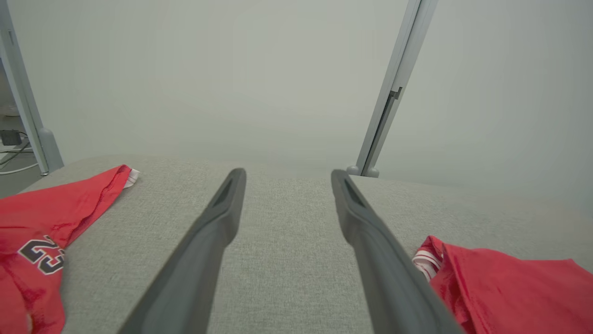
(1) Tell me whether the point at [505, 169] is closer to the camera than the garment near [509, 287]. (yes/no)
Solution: no
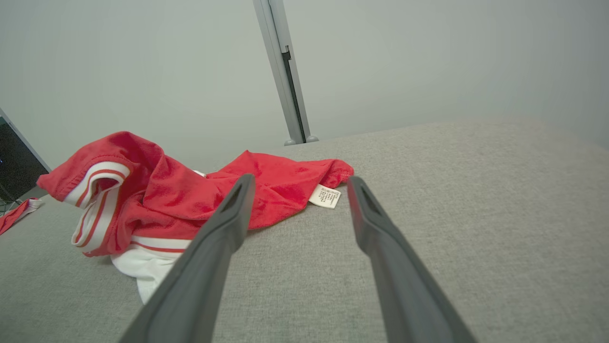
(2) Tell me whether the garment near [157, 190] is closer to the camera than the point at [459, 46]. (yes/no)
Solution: yes
